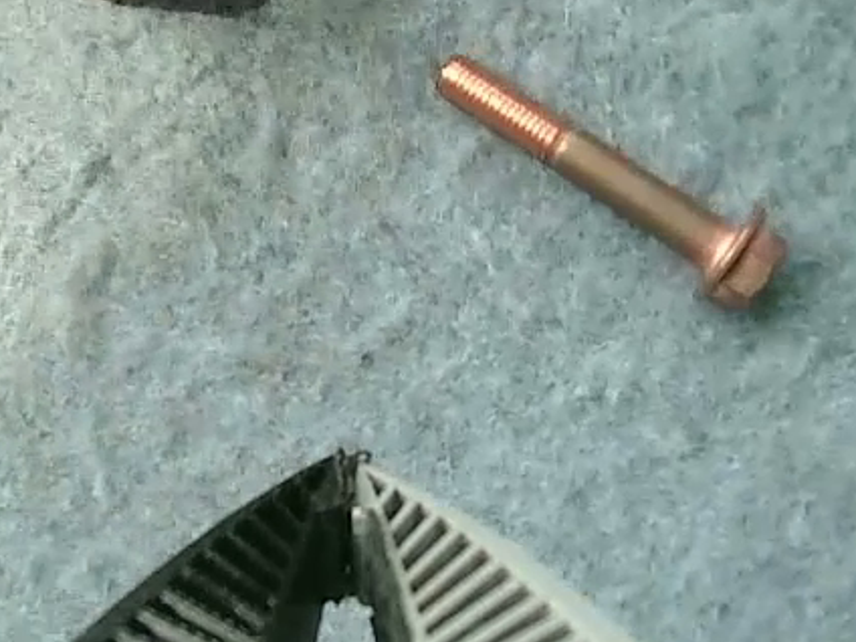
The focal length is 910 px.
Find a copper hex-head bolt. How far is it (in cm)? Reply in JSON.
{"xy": [735, 255], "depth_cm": 16.8}
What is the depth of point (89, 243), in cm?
20.5
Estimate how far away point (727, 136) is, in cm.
17.9
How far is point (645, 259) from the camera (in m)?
0.184
